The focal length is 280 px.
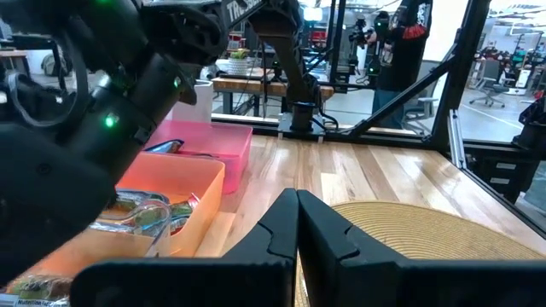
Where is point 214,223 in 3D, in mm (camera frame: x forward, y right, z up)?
(387, -85, -94)

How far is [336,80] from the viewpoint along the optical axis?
222.3cm

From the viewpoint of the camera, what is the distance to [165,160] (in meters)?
0.435

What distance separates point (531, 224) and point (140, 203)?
592 millimetres

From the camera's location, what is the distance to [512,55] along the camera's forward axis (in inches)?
138.38

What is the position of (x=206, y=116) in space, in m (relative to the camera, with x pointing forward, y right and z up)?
(0.675, -0.167, 0.097)

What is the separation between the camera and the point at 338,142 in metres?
0.756

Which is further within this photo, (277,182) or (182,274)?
(277,182)

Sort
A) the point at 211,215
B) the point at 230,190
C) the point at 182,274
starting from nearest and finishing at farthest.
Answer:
1. the point at 182,274
2. the point at 211,215
3. the point at 230,190

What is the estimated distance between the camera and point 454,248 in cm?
36.5

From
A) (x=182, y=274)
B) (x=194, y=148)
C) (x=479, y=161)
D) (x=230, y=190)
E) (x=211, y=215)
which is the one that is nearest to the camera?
(x=182, y=274)

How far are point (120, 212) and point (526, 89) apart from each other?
15.589 feet

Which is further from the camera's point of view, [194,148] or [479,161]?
[479,161]

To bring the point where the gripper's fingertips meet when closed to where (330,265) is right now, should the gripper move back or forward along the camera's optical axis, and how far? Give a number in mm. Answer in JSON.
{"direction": "back", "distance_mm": 47}

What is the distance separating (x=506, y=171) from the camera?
74.3 cm

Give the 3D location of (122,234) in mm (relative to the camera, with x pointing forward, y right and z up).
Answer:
(272, -151, -78)

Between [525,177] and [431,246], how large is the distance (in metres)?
0.610

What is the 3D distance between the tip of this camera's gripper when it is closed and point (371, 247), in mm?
49

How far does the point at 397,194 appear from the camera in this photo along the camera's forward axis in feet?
1.639

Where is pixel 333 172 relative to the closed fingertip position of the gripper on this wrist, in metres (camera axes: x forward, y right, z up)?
(0.465, 0.112, -0.016)

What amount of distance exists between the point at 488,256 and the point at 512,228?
0.109 meters

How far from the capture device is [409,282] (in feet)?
0.115

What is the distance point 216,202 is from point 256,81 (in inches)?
65.58

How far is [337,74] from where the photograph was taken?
2.278m

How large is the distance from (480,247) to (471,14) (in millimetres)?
547

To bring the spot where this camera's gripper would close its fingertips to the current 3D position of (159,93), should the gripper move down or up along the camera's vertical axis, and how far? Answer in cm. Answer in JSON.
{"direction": "up", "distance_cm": 6.9}

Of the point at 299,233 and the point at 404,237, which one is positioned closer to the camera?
the point at 299,233
